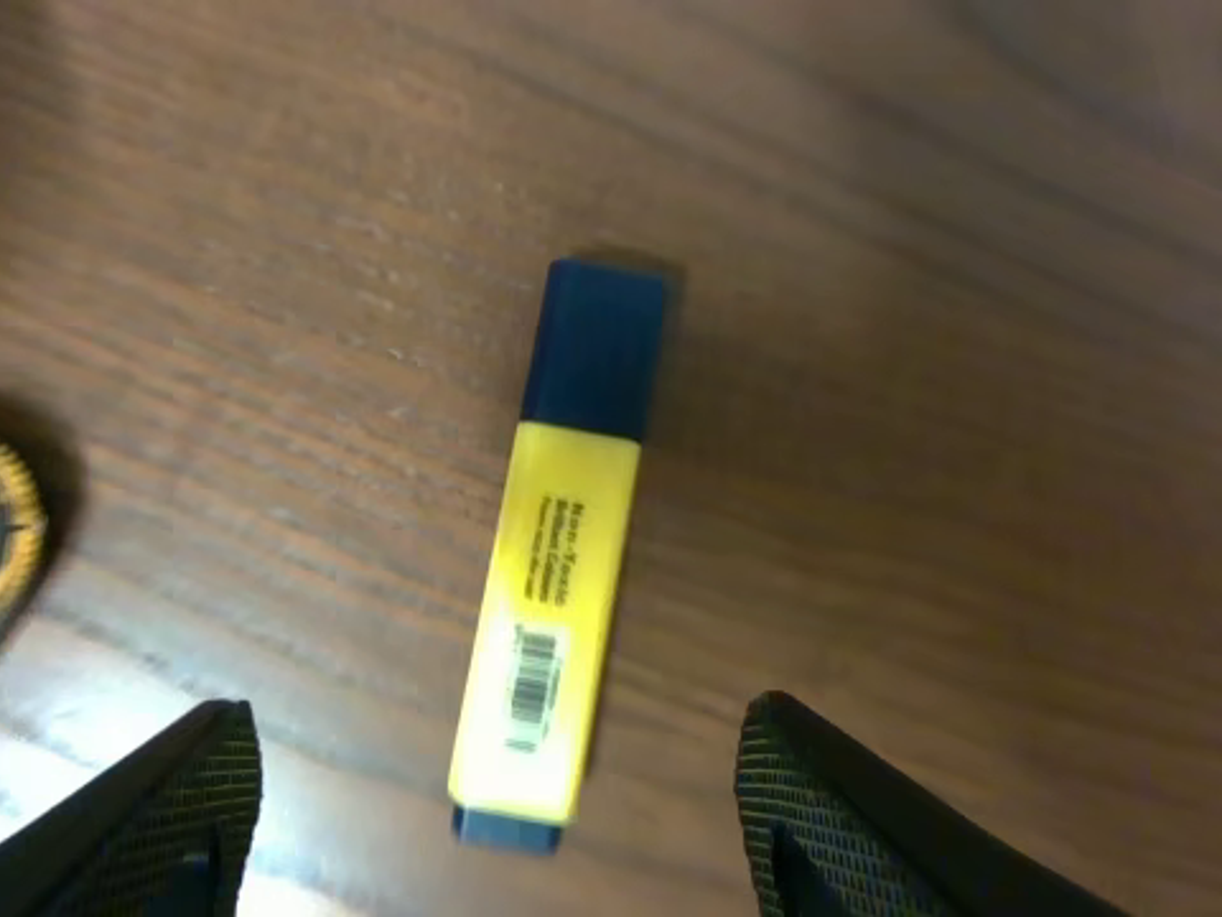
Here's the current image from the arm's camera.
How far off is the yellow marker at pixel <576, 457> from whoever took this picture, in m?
Its depth is about 0.160 m.
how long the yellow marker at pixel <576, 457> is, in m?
0.114 m end to end.
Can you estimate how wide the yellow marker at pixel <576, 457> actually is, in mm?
Maybe 24 mm.
